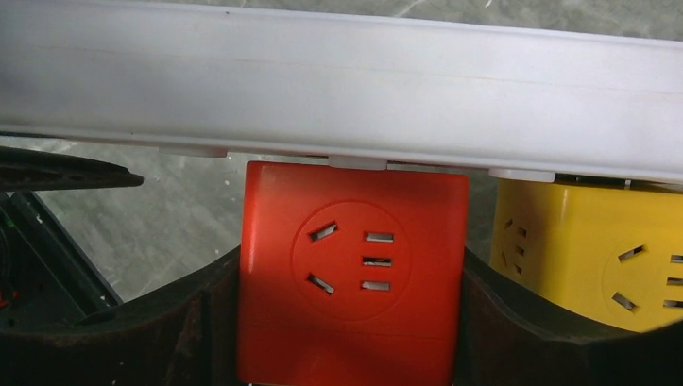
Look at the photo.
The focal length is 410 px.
Checking: how far is point (223,288) from my camera right now?
[1] 17.7 centimetres [2] 10.2 centimetres

[2] 10.2 centimetres

Is point (387,148) more than 10 centimetres from where the picture was taken?
[1] Yes [2] No

[2] No

Please tell me the depth of point (258,35) as seen from the camera.
[1] 5.7 centimetres [2] 8.5 centimetres [3] 3.8 centimetres

[2] 8.5 centimetres

Estimate how far from the lens point (307,111) is.
[1] 5.3 centimetres [2] 8.5 centimetres

[2] 8.5 centimetres

Which is the more faraway one, point (640,21) or point (179,381)?
[1] point (640,21) [2] point (179,381)

[1] point (640,21)

